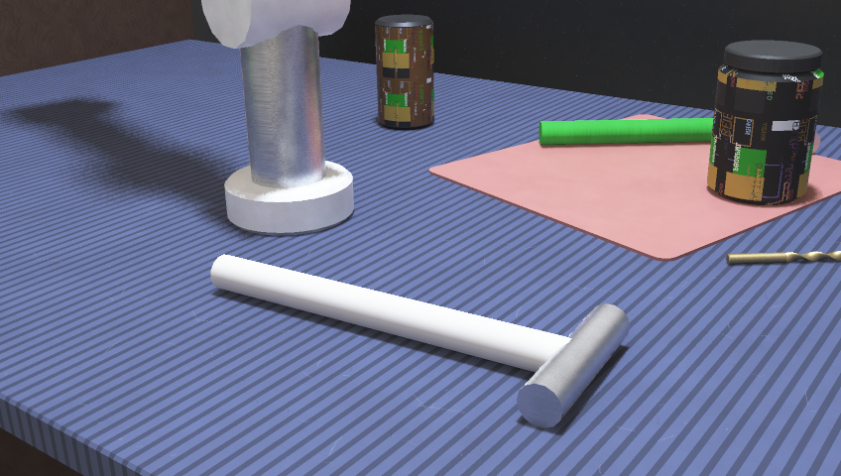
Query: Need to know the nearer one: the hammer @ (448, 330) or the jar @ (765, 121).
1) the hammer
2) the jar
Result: 1)
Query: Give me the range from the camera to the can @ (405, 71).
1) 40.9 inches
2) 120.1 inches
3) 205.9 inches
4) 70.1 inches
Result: 1)
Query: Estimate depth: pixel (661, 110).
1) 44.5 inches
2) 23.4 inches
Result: 1)
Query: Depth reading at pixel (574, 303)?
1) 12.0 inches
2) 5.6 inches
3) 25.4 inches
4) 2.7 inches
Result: 3)
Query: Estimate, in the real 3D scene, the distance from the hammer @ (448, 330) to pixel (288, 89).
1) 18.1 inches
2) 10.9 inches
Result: 2)
